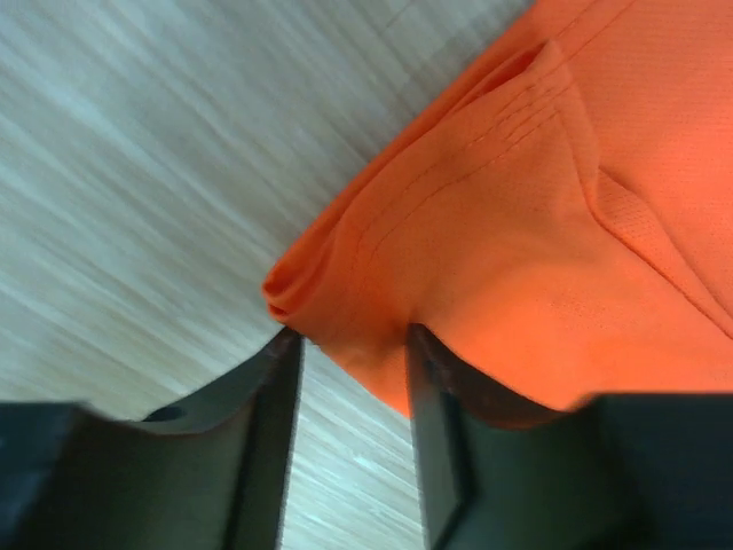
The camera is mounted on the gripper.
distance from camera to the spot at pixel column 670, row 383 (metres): 0.175
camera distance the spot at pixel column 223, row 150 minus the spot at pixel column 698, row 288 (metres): -0.029
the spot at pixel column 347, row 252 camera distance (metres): 0.131
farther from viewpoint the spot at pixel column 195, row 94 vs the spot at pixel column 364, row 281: spot at pixel column 364, row 281
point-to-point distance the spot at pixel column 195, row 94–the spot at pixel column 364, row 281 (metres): 0.068
